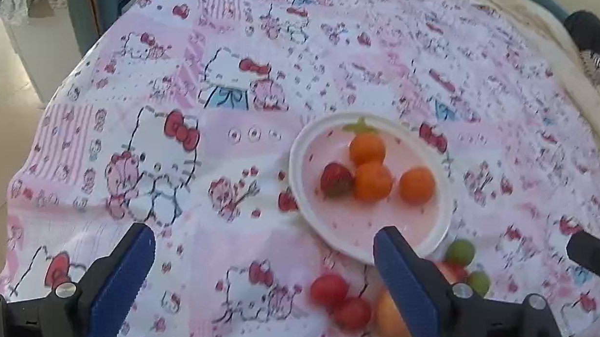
Operator: what move in the camera's directions, left/right, up/down and forward/back, gets the cherry tomato located at (327, 289) to where the pink cartoon-print cloth located at (176, 123) is? Answer in m.
Robot: Left: 0.147 metres, up: 0.144 metres and forward: 0.089 metres
Operator: which direction does the pink cartoon-print cloth located at (176, 123) need to be dragged to reach the strawberry located at (335, 177), right or left?
Robot: Right
Operator: Measured from the pink cartoon-print cloth located at (176, 123), is the strawberry located at (335, 177) up or down in the camera frame?
Robot: Down
Operator: Does the strawberry located at (335, 177) span less than 0.057 metres in width?
Robot: Yes
